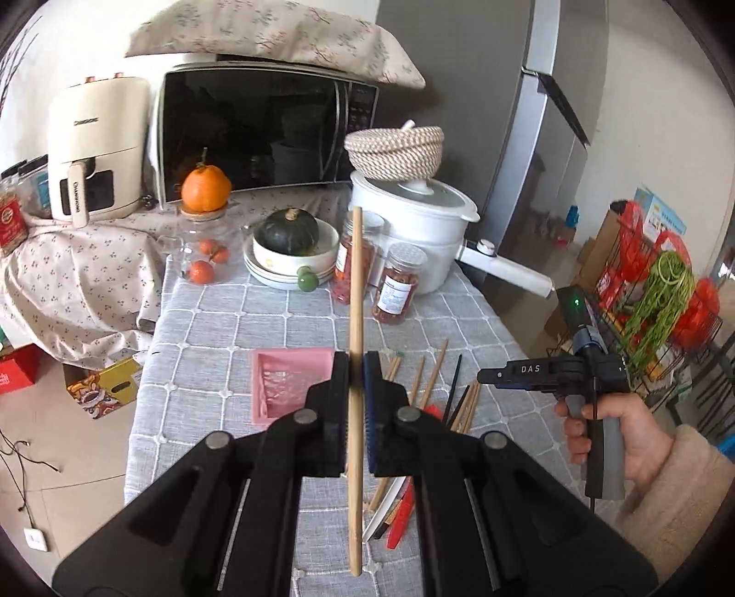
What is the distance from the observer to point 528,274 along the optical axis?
0.46m

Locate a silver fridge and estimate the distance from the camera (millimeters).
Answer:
(542, 137), 450 millimeters

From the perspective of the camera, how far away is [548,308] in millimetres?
1186

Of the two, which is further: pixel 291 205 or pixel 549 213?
pixel 549 213

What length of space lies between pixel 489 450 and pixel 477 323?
0.46 m

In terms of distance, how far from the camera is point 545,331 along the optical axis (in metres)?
1.03

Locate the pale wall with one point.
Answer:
(82, 41)

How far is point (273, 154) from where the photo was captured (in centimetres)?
49.8

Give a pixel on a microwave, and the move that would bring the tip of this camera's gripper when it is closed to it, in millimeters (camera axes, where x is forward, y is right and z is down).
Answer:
(266, 133), offset (329, -167, -329)

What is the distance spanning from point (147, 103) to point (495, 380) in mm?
749

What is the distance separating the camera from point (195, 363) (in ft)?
1.04

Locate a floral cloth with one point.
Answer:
[275,36]

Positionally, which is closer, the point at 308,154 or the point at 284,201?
the point at 308,154

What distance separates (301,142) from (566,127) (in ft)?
2.35

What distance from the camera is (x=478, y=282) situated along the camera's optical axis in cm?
66.3

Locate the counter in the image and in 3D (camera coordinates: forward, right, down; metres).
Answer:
[220, 321], at (0.383, -0.198, 0.048)

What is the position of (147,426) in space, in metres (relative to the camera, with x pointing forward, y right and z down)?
(0.229, -0.236, 0.156)

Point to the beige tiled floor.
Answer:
(60, 441)

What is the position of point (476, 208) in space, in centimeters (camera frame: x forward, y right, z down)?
(45.9, 21.7, -14.5)

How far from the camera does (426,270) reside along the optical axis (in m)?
0.47

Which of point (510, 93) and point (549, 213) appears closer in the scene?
point (510, 93)

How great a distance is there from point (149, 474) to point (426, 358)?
1.296ft

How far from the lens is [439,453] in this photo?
62mm
